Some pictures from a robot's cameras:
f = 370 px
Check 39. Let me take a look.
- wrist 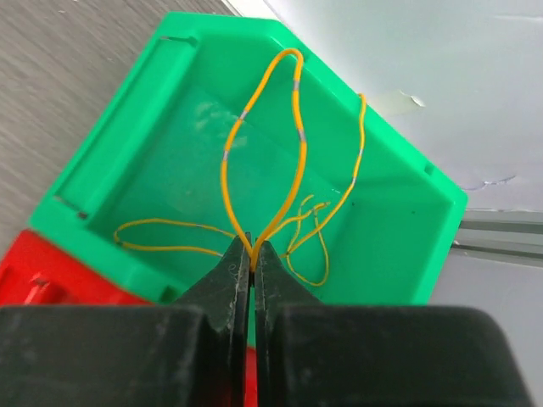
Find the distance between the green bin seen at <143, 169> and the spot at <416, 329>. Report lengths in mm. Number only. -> 189
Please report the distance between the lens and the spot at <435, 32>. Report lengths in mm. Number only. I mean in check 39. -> 203
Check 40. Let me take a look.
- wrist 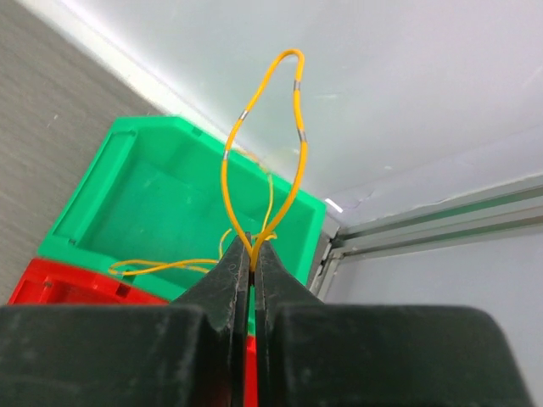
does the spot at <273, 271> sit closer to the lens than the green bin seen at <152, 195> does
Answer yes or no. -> yes
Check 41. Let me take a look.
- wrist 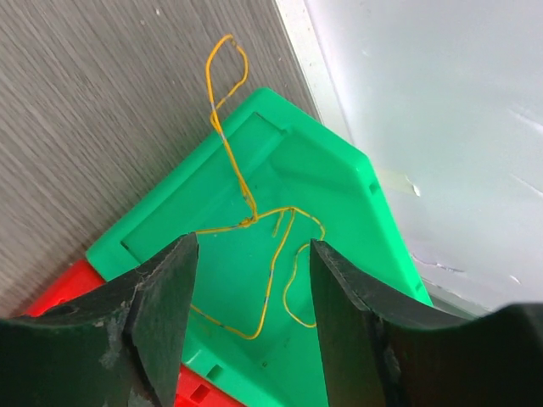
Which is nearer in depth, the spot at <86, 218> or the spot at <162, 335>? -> spot at <162, 335>
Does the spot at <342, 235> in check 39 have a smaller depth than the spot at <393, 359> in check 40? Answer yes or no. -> no
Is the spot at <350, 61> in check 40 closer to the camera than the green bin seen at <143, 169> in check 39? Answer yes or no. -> no
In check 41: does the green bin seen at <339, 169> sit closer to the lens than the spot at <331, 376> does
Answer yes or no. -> no
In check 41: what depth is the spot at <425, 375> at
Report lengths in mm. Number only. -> 54
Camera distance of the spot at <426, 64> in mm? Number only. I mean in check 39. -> 224
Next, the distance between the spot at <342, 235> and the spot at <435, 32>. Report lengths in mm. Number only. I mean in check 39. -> 134
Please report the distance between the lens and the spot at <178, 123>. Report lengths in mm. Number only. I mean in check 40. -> 263
